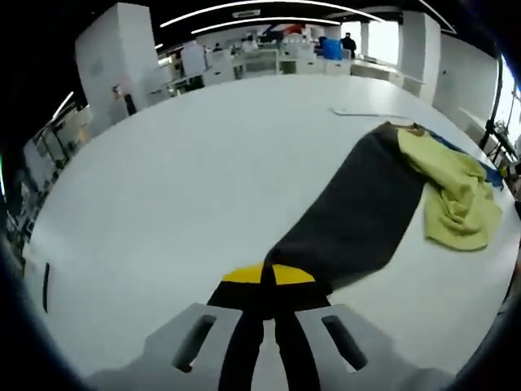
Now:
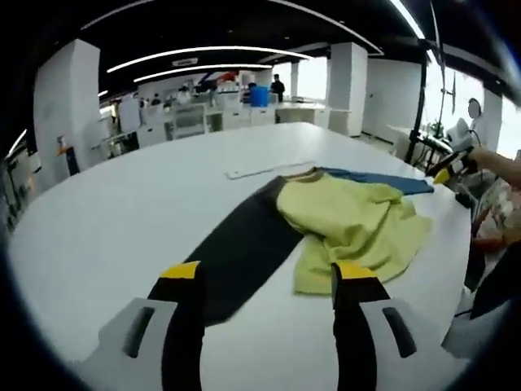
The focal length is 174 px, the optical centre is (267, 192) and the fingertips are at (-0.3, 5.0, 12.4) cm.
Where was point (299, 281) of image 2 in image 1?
[428, 226]
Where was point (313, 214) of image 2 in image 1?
[432, 164]
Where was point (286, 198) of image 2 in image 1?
[404, 143]
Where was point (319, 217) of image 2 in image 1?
[438, 169]
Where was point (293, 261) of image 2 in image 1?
[421, 205]
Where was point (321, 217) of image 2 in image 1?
[440, 169]
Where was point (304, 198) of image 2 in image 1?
[417, 148]
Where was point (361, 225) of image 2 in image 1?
[469, 186]
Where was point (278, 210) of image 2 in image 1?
[401, 152]
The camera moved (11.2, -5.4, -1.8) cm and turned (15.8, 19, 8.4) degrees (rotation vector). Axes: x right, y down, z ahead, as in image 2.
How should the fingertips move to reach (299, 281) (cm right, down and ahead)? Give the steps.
In image 1: (428, 226)
Lens distortion: too large to triangulate
Depth by eye ≈ 20.2 cm
Right of the camera ≈ 4.1 cm
Down from the camera ≈ 11.6 cm
Offset = (right, down, depth) - fingertips = (4.1, 11.6, 20.2) - (-0.3, 5.0, 12.4) = (4.4, 6.6, 7.8) cm
Is that point where the fingertips would close? no
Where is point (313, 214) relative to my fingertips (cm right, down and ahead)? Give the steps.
In image 1: (432, 164)
Lens distortion: too large to triangulate
Depth by eye ≈ 30.8 cm
Right of the camera ≈ 8.3 cm
Down from the camera ≈ 4.0 cm
Offset = (right, down, depth) - fingertips = (8.3, 4.0, 30.8) - (-0.3, 5.0, 12.4) = (8.6, -1.0, 18.4) cm
Is that point where the fingertips would close? no
